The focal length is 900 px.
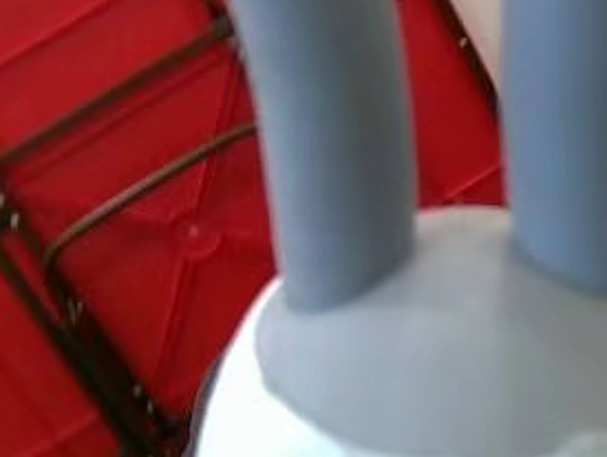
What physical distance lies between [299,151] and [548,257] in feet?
0.075

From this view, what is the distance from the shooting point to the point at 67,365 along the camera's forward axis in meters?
1.113

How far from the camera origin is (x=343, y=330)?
0.072 meters

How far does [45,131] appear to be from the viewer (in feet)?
3.550

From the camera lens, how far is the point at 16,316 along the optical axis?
45.37 inches

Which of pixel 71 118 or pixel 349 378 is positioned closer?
pixel 349 378

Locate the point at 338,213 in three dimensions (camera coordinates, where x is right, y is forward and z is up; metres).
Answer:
(0.003, 0.071, 0.001)

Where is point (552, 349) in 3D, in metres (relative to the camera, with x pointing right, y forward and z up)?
(0.019, 0.069, -0.009)

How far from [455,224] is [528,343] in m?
0.013

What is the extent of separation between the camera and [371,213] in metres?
0.071

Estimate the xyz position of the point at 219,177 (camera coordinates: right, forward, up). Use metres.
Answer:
(-0.105, 1.134, 0.066)

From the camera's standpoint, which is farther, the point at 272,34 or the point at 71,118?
the point at 71,118

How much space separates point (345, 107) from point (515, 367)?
0.023 metres

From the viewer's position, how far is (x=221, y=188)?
113.9cm

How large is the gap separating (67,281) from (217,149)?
0.251 meters

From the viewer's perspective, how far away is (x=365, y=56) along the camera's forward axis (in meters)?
0.066

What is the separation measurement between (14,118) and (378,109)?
1.075 metres

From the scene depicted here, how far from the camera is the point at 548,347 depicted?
2.72 inches

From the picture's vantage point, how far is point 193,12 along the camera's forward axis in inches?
41.85
